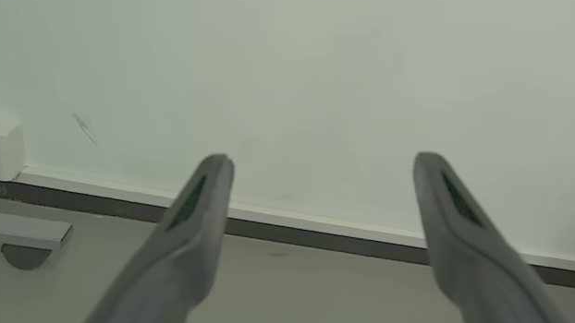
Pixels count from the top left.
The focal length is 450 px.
the surface at x=341, y=110 depth ... 690 mm
the surface at x=149, y=74 depth (from camera) ... 682 mm
distance from the surface at x=346, y=43 to the surface at x=149, y=74 ... 298 mm
distance between the surface at x=341, y=110 and the surface at x=107, y=20 ... 365 mm
